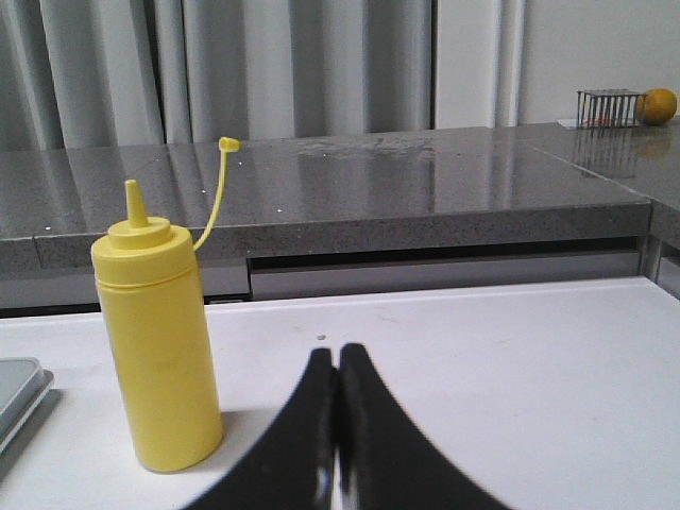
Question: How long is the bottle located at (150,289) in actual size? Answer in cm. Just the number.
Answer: 20.1

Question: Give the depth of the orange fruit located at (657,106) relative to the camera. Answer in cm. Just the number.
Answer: 101.1

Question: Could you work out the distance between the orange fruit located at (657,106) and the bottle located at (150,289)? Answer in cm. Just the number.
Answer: 104.5

